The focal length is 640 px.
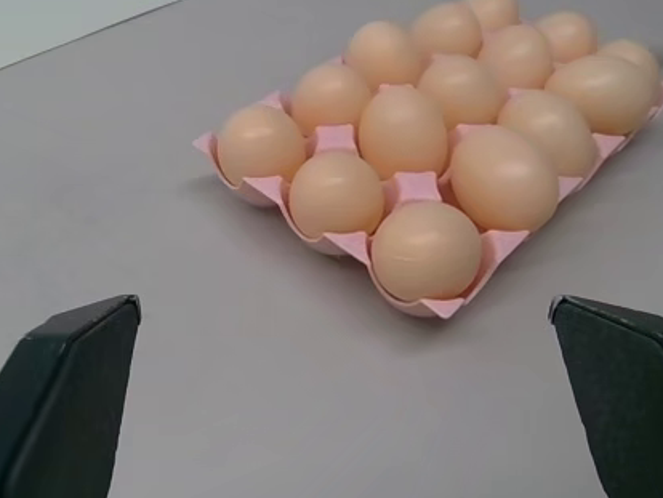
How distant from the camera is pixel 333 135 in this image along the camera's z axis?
274 millimetres

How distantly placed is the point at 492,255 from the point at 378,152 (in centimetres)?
6.5

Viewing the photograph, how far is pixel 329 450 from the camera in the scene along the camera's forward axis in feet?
0.666

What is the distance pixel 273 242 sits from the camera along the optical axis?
27.1 cm

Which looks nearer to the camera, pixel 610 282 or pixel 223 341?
pixel 223 341

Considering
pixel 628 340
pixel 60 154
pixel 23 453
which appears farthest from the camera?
pixel 60 154

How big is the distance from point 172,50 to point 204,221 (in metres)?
0.152

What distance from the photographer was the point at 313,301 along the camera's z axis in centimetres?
24.9

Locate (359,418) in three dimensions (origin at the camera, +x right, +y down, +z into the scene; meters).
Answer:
(0.009, 0.058, 0.213)

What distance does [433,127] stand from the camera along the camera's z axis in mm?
268

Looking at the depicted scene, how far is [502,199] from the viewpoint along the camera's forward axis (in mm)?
248

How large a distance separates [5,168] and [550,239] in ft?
0.830

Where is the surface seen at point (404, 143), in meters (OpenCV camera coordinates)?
(0.030, -0.043, 0.265)

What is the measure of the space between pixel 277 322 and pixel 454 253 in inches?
2.76

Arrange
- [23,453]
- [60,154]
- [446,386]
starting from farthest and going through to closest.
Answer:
[60,154] > [446,386] > [23,453]

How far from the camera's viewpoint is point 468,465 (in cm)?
20.4

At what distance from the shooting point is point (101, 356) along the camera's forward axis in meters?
0.083

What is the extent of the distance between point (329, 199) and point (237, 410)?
8.4 centimetres

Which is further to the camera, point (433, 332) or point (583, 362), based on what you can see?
point (433, 332)

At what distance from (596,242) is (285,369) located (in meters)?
0.156

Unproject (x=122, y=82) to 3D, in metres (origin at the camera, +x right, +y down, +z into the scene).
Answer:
(-0.116, -0.093, 0.348)

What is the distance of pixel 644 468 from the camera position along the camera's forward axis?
8.0 centimetres

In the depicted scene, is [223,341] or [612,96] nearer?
[223,341]
